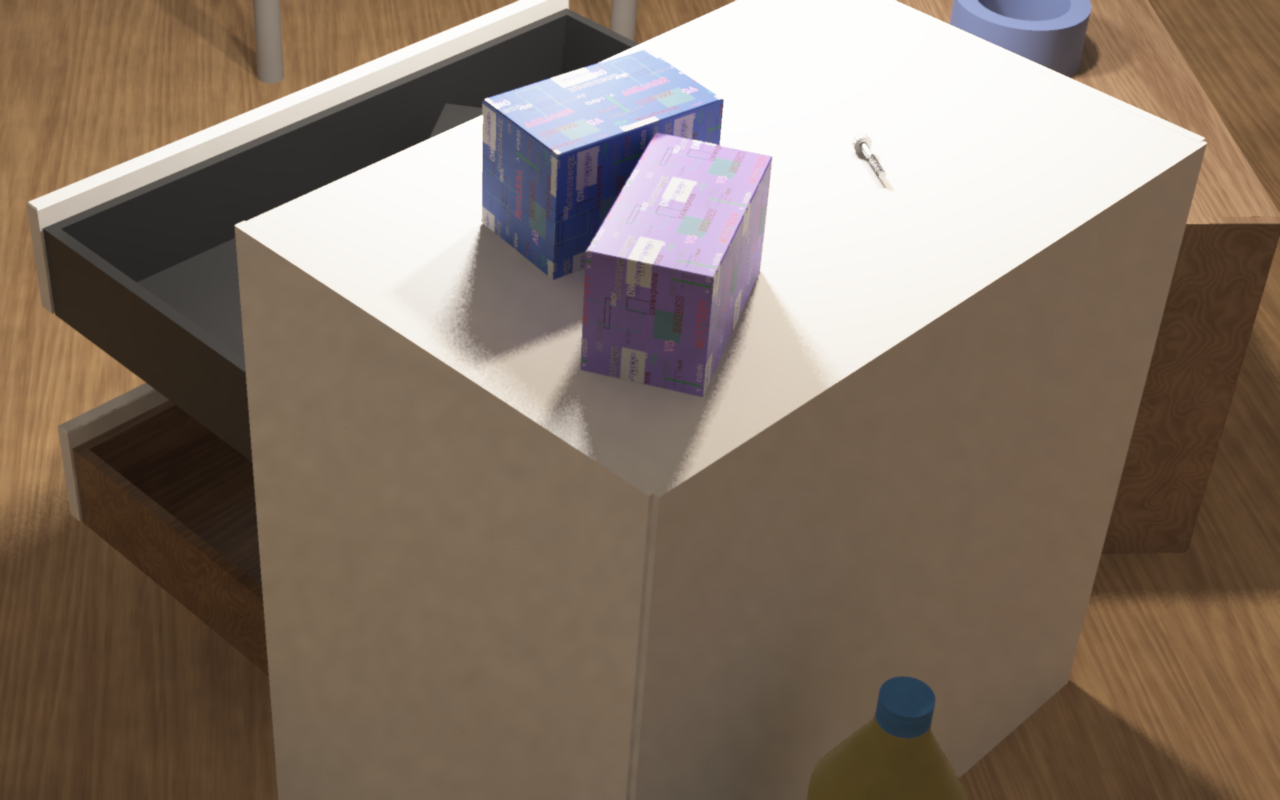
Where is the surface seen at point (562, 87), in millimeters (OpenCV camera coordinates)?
(-42, -169, 1107)

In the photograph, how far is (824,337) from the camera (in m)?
1.071

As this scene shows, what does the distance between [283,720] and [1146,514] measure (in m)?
0.710

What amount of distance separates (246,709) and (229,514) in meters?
0.140

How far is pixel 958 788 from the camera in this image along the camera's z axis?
1122mm

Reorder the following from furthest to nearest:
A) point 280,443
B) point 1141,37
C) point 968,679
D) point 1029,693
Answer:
point 1141,37, point 1029,693, point 968,679, point 280,443

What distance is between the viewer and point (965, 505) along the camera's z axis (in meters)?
1.238

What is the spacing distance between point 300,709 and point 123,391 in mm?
529

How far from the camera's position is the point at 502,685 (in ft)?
3.706

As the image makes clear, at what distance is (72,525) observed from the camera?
5.305 ft

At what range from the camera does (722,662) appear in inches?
42.97

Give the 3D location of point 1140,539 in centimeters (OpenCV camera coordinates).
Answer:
(40.3, 11.2, 165.2)

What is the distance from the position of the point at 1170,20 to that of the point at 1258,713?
1.144 m

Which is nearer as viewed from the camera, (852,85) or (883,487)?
(883,487)

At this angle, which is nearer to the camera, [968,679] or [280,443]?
[280,443]

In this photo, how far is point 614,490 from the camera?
0.979 m

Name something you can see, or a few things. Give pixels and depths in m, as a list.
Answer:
- bolt (864,148): 1.213 m

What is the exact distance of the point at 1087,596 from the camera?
148.3 centimetres
